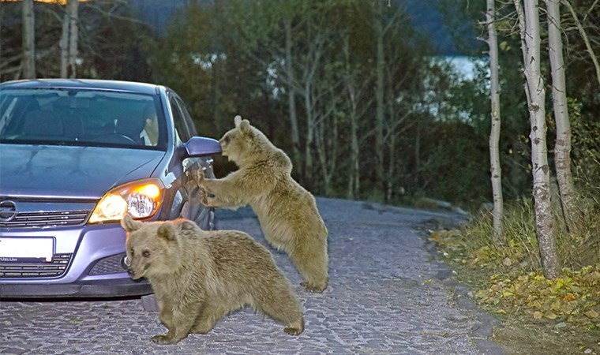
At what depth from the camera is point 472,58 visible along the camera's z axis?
3719 cm

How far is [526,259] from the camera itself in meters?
9.94

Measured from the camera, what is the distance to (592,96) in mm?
19641

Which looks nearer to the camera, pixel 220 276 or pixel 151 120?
pixel 220 276

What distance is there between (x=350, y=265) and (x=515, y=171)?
24338 mm

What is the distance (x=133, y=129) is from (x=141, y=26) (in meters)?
43.4

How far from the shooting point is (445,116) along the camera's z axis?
1805 inches

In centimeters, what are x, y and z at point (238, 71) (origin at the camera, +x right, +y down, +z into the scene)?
(-308, -535, 4747)

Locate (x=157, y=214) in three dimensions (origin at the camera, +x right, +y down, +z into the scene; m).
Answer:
(-1.13, 0.30, 7.46)

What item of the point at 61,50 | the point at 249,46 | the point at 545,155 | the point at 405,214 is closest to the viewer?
the point at 545,155

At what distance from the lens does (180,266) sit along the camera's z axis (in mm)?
6578

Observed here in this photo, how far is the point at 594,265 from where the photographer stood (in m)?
9.13

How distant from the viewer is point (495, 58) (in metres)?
11.6

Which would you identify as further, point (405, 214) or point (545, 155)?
point (405, 214)

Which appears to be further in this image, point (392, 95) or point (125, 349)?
point (392, 95)

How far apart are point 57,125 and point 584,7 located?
1139 centimetres

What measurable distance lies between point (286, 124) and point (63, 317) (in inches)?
1562

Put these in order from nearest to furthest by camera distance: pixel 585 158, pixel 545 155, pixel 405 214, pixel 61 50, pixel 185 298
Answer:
pixel 185 298
pixel 545 155
pixel 585 158
pixel 405 214
pixel 61 50

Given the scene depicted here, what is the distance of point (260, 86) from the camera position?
4700 cm

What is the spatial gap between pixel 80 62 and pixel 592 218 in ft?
132

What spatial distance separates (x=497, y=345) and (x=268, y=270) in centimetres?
179

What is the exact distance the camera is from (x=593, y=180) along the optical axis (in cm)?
1173

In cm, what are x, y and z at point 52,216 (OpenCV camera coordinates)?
(-185, 29, 703)
